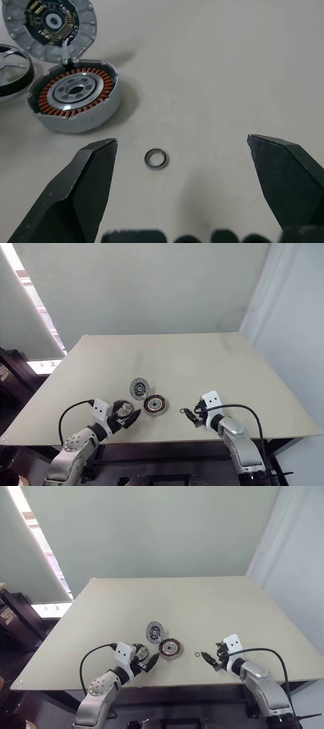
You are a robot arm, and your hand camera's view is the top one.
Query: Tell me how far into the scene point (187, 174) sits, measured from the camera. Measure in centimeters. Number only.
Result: 17.1
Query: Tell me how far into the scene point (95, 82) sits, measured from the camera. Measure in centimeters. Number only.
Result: 21.8
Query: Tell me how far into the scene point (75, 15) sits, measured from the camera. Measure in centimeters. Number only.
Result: 22.8
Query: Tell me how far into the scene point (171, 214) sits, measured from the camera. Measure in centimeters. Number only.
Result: 15.0
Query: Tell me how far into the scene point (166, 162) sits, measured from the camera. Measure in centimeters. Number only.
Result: 18.1
